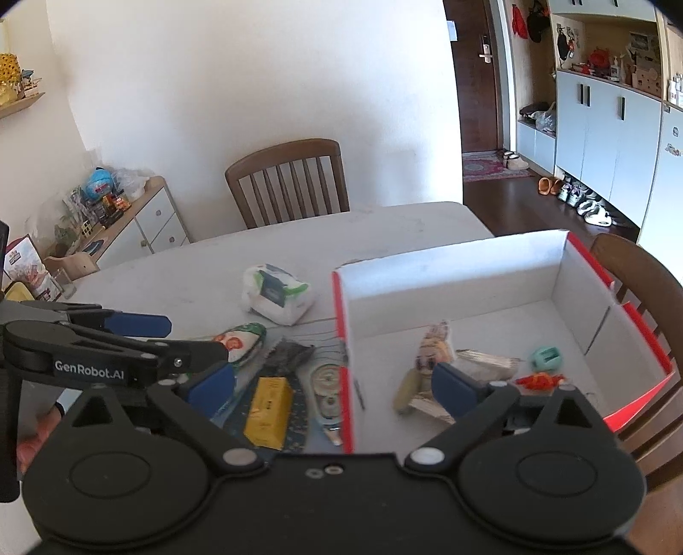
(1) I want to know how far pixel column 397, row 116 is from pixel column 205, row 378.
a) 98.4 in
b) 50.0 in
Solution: b)
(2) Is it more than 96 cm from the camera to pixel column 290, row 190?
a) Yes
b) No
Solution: a)
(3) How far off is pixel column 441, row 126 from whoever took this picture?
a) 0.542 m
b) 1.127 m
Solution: b)
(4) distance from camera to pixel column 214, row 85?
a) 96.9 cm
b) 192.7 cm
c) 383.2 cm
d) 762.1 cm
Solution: a)
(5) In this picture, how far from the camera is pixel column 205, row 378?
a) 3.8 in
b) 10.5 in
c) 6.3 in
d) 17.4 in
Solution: a)
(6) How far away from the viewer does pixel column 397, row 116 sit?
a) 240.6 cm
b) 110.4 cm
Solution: b)
